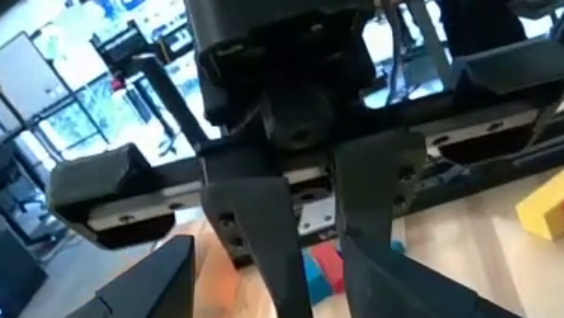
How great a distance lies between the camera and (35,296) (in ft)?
11.395

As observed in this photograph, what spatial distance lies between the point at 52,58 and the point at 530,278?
4914 mm

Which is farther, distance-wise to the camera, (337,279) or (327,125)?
(337,279)

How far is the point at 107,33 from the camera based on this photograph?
448.1 cm

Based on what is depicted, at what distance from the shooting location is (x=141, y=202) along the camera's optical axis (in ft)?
0.566

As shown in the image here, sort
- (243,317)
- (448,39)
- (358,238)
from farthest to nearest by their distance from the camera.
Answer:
(448,39), (243,317), (358,238)

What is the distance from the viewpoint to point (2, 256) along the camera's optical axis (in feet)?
11.298

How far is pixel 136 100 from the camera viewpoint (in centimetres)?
455.2

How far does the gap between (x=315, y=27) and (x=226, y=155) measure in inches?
2.06

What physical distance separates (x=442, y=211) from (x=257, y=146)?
0.433 meters

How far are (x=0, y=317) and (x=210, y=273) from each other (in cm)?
347.0

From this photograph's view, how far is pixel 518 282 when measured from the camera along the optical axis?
1.400 feet

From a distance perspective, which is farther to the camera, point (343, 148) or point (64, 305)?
point (64, 305)

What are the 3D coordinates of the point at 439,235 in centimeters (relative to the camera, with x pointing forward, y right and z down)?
(52.5, 16.2, 8.0)

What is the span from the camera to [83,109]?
4.597m

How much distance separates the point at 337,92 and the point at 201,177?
55 millimetres

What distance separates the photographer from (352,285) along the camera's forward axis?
0.101m

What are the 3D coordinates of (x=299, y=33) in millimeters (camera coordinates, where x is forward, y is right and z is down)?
(141, 4, -35)

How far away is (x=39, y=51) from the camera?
4.498 meters

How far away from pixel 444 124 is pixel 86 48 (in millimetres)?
4870

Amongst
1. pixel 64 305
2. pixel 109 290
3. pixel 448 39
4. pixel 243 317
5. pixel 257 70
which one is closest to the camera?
pixel 109 290

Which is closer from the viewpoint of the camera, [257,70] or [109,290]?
[109,290]

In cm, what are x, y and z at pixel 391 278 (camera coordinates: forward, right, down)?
(8.4, 1.8, 2.0)
